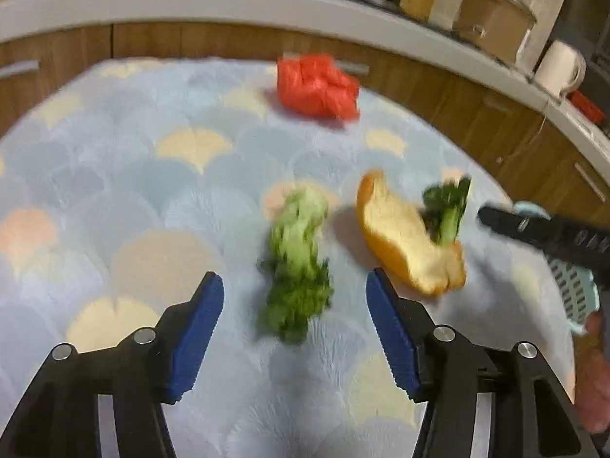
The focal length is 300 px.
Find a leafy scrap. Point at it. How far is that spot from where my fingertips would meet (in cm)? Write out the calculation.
Where the fingertips would meet: pixel (295, 280), depth ~ 13.1 cm
Leafy scrap: pixel (296, 269), depth ~ 14.9 cm
Ahead = object depth - fingertip depth = 14.9 - 13.1 = 1.8 cm
Right of the fingertips ~ 0.1 cm
Down from the fingertips ~ -0.1 cm
Total distance = sqrt(ahead**2 + right**2 + down**2) = sqrt(1.8**2 + 0.1**2 + (-0.1)**2) = 1.8 cm
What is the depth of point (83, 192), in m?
0.161
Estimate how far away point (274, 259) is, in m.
0.172
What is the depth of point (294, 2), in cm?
31.4
